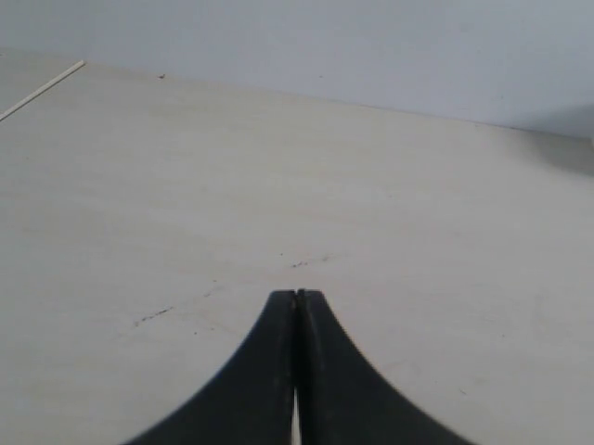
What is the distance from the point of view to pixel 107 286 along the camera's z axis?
337 millimetres

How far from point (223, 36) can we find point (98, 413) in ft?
1.595

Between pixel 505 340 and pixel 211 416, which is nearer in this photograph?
pixel 211 416

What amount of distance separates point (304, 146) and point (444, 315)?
26.5 cm

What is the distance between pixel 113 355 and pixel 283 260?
0.146 meters

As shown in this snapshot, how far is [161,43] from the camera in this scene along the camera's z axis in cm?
62.4

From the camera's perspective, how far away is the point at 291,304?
0.105 m

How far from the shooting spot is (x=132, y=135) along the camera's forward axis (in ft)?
1.689

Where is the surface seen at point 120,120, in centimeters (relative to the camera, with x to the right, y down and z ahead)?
(-20.5, -9.5, 53.9)

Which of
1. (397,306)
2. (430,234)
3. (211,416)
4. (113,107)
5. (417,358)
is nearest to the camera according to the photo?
(211,416)

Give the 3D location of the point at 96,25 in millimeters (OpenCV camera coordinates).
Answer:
(-267, -237, 619)

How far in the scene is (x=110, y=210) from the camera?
0.406m

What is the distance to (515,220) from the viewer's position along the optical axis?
0.468 m

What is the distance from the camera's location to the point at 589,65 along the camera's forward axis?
1.931 feet

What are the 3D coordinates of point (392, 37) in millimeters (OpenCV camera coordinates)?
(124, -211, 589)

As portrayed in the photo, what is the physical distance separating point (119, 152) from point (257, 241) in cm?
19.6

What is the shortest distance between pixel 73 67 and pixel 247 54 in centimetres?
24.4

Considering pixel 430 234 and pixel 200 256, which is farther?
pixel 430 234

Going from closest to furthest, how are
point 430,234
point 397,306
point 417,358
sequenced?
point 417,358 → point 397,306 → point 430,234

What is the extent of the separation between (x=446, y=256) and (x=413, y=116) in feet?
0.977

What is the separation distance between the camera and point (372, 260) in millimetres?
392

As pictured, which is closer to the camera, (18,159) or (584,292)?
(584,292)

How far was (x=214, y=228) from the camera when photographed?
40.2 cm
